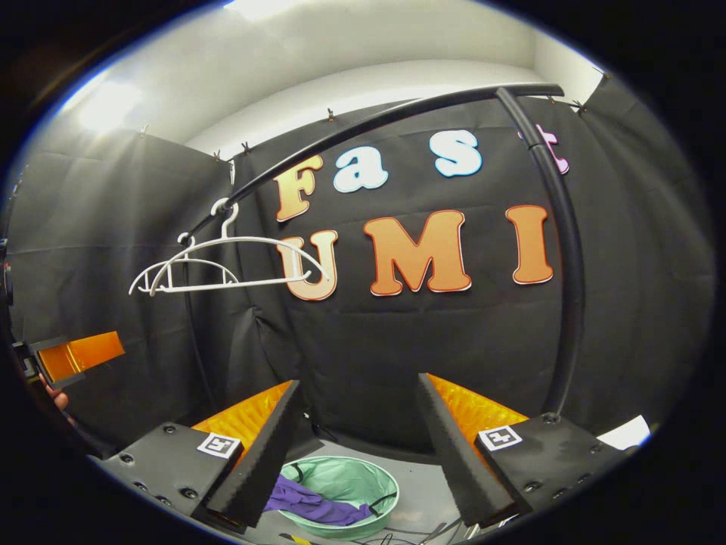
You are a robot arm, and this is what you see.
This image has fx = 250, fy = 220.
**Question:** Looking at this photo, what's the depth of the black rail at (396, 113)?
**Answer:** Approximately 0.202 m

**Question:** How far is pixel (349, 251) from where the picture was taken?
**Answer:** Approximately 1.014 m

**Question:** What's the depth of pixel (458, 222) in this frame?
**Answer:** Approximately 0.814 m

